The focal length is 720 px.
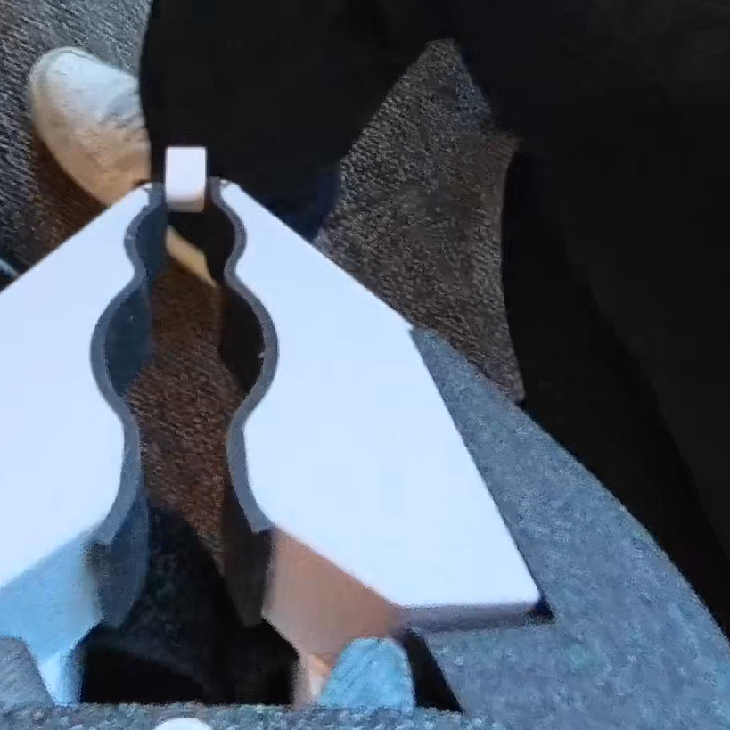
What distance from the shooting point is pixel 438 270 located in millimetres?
750

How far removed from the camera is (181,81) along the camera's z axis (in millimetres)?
360

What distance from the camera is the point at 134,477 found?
7.4 centimetres

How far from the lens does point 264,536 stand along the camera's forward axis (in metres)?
0.073

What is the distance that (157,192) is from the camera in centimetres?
11.9

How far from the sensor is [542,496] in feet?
0.273

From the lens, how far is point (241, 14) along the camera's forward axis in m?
0.297

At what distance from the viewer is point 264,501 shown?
75 mm
